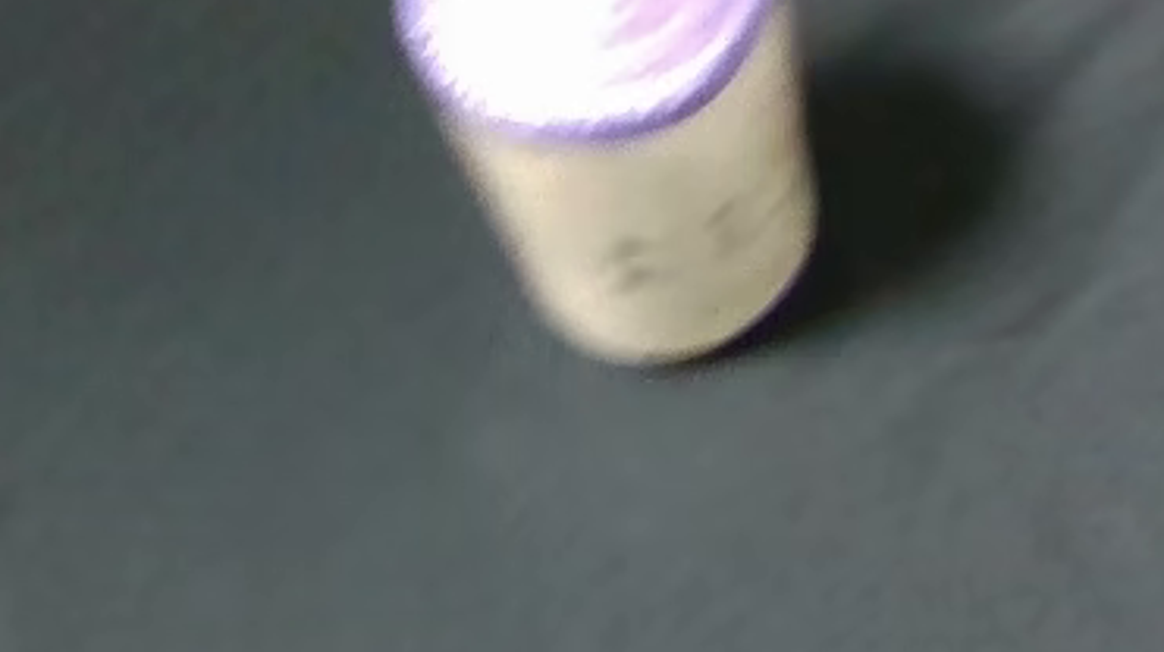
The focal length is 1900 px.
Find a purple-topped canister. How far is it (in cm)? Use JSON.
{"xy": [622, 70], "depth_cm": 31.9}
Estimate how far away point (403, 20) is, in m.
0.464
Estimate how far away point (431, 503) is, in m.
0.425
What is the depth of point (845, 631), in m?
0.401
